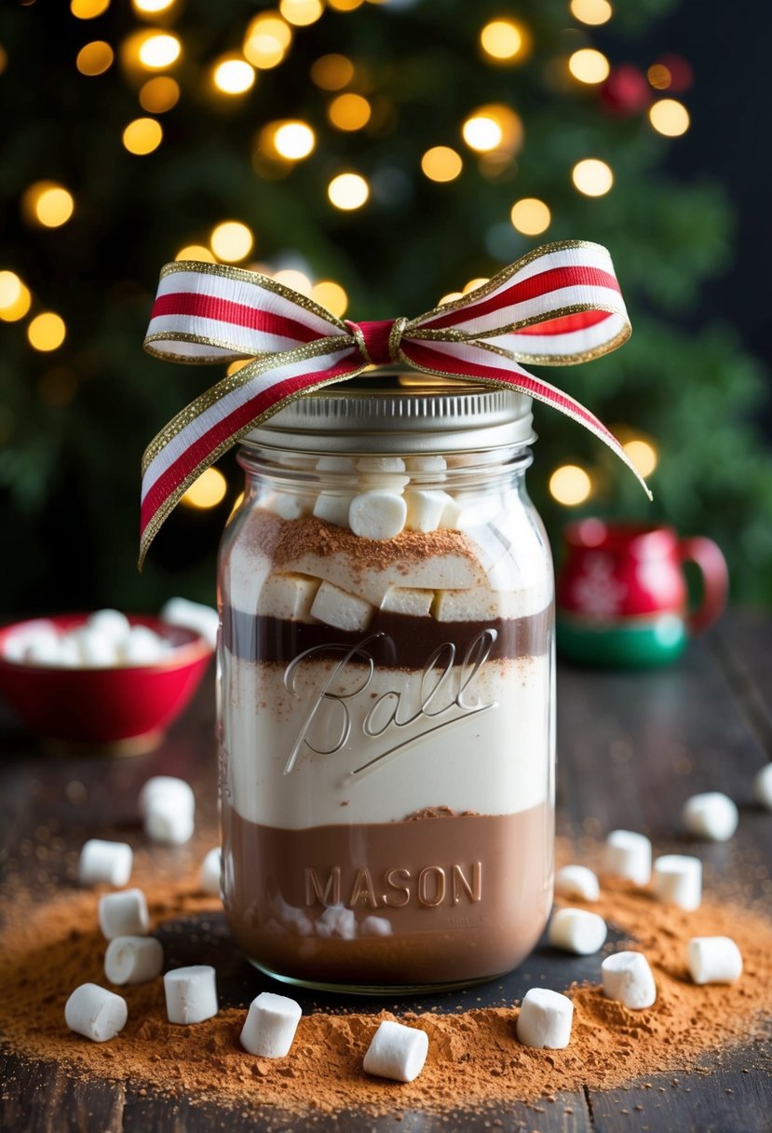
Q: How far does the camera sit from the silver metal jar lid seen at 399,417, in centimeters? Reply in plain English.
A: Measured from the camera, the silver metal jar lid seen at 399,417 is 51.2 cm away.
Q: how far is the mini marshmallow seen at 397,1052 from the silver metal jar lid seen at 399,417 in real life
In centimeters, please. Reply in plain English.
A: Measured point to point, the silver metal jar lid seen at 399,417 and the mini marshmallow seen at 397,1052 are 14.9 cm apart.
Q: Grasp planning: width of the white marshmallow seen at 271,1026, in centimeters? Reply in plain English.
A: Measured across, the white marshmallow seen at 271,1026 comes to 1.2 cm.
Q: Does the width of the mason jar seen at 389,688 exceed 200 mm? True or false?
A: false
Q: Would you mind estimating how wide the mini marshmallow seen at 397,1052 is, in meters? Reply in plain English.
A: The physical width of the mini marshmallow seen at 397,1052 comes out to 0.015 m.
